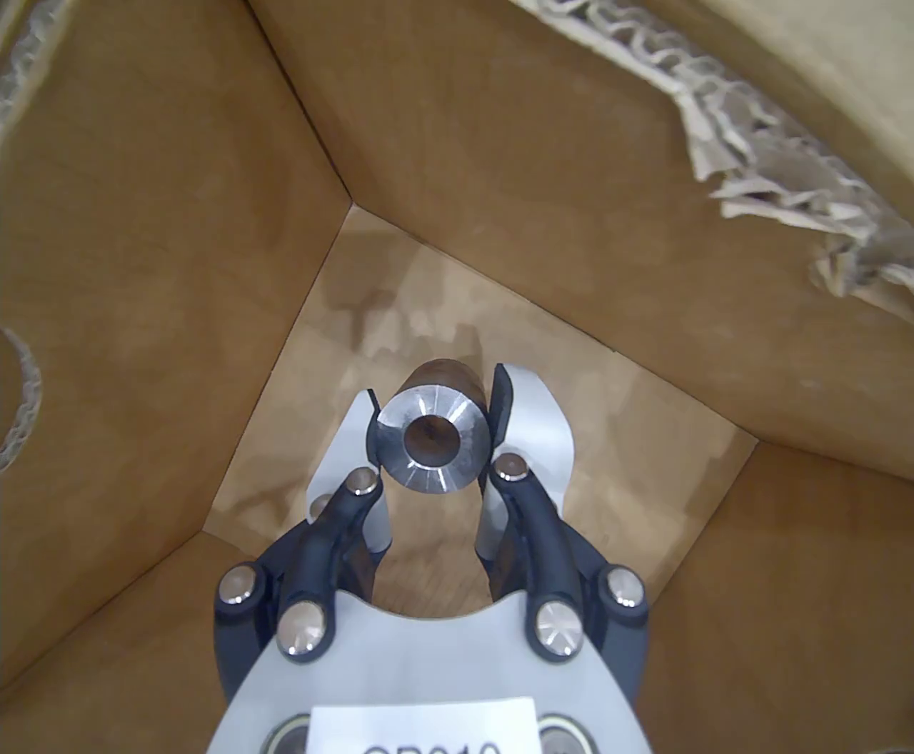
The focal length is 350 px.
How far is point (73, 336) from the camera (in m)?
0.08
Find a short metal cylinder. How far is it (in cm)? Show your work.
Location: (432, 435)
Edge pixels: (378, 426), (487, 426)
Size in the image = 487 − 378 = 109 px
Physical size ≈ 3.4 cm
Depth = focal length × physical size / size in the image = 350 × 3.4 / 109 = 10.9 cm
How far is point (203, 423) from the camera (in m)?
0.16
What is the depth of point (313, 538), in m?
0.07
